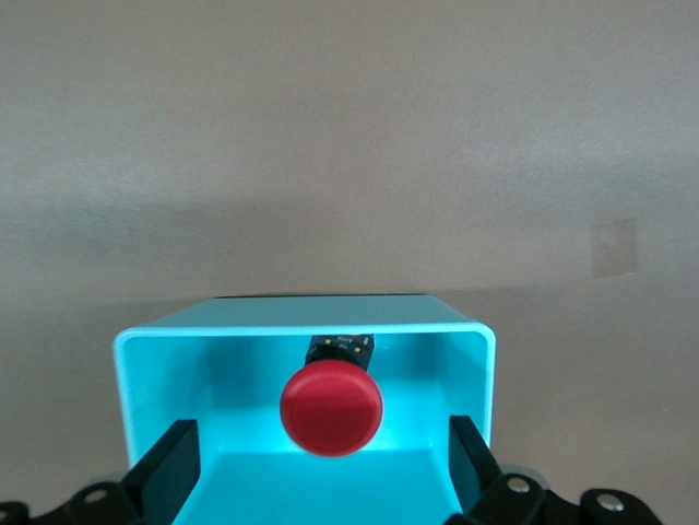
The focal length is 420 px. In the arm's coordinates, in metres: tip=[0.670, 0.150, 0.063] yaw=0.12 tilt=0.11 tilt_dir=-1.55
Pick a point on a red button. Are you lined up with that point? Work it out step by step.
Red button: pixel (332, 409)
Spot straight below the gripper: (326, 427)
Error right in the picture: about 0.004 m
Error up in the picture: about 0.016 m
Picture right, in the arm's axes = (cos(yaw), sin(yaw)) = (cos(0.12), sin(0.12)) = (0.993, 0.120)
Picture up, in the arm's axes = (-sin(yaw), cos(yaw)) = (-0.120, 0.993)
Move = error right * picture right + error up * picture up = 0.004 * (0.993, 0.120) + 0.016 * (-0.120, 0.993) = (0.002, 0.016) m
Goal = tip + move = (0.670, 0.150) + (0.002, 0.016) = (0.672, 0.166) m
Length of the move = sqrt(0.002^2 + 0.016^2) = 0.016 m
Lined up (within 0.02 m)? 0.016 < 0.02, so yes
